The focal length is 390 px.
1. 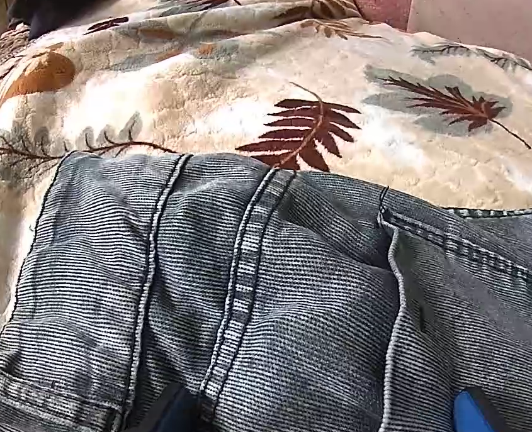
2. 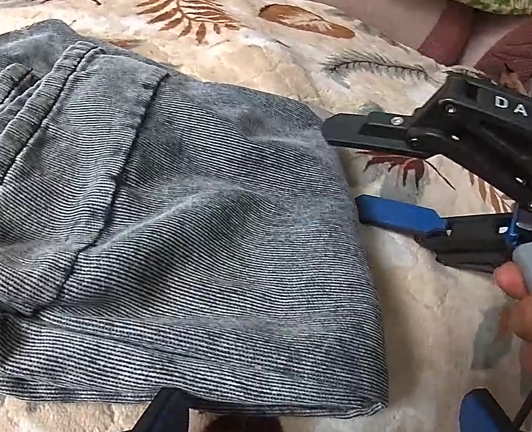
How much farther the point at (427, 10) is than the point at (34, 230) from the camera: 46.6 cm.
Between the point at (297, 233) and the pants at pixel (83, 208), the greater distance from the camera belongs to the point at (297, 233).
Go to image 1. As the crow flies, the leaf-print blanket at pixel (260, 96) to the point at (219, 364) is 22.3 cm.
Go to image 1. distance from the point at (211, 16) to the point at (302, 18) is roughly 11.6 cm
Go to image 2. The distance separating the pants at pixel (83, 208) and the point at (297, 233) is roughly 9.4 cm.
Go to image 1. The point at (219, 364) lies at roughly 10.4 cm from the camera.
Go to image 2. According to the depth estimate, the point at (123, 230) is 13.8 cm from the camera.
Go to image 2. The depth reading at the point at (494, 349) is 19.5 cm.
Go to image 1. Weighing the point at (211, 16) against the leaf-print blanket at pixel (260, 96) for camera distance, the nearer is the leaf-print blanket at pixel (260, 96).
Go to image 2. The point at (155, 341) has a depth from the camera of 11.7 cm.
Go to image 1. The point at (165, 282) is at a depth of 12.0 cm.
